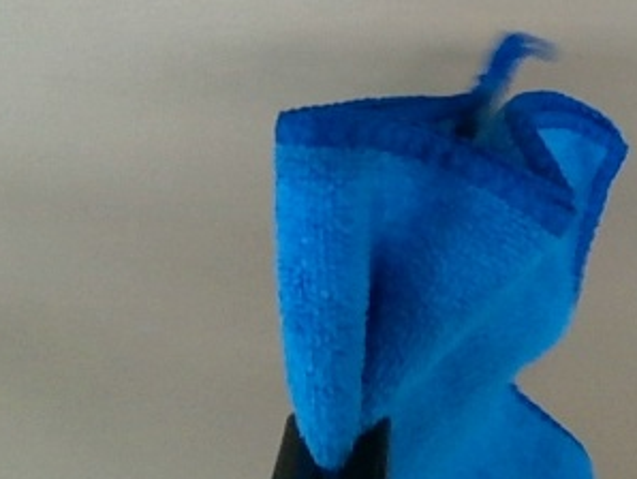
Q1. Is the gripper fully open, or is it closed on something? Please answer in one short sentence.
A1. The gripper is closed on something.

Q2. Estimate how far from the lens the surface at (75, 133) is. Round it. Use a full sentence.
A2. Measured from the camera, the surface at (75, 133) is 19 in away.

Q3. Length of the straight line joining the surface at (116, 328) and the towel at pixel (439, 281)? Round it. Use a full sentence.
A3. A string stretched from the surface at (116, 328) to the towel at pixel (439, 281) would measure 15 in.

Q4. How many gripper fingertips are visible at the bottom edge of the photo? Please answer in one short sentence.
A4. Two gripper fingertips are visible.

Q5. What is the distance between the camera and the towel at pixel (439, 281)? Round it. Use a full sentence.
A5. In this image, the depth of the towel at pixel (439, 281) is roughly 6 in.

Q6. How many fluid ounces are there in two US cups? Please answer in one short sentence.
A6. There are 16 US fluid ounces in two US cups.

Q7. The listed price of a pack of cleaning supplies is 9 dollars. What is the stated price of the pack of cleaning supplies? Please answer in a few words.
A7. 9 dollars

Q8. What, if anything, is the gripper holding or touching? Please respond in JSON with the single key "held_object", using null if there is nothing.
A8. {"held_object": "blue cloth"}

